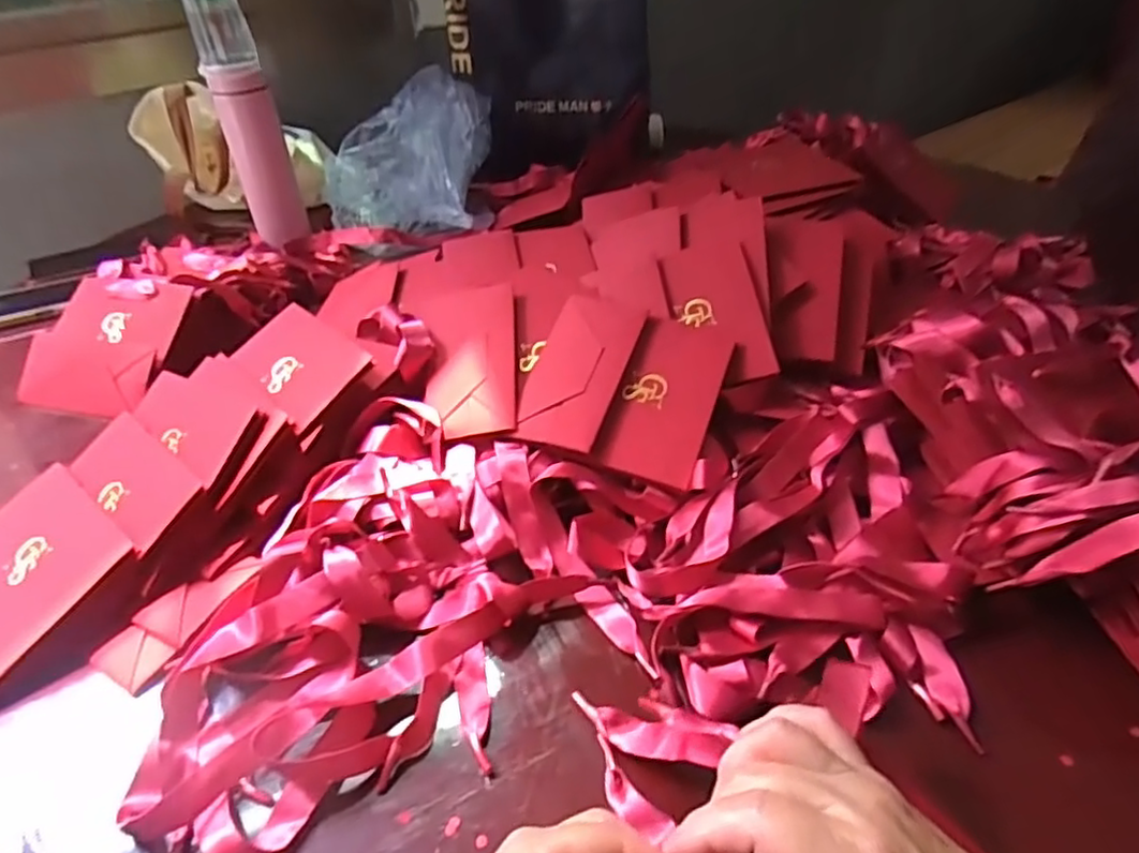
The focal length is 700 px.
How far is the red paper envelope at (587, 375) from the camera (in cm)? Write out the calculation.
Endpoints: (607, 301), (546, 444)
True size ≈ 11.7 cm
Size in the image = √((607 - 546)² + (444 - 301)²) = 155 px
Distance from the camera = focal length · true size / size in the image = 700 · 11.7 / 155 = 52.8 cm
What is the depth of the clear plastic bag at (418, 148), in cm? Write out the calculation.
Endpoints: (428, 66), (427, 229)
True size ≈ 21.7 cm
Size in the image = √((428 - 427)² + (229 - 66)²) = 163 px
Distance from the camera = focal length · true size / size in the image = 700 · 21.7 / 163 = 93.2 cm
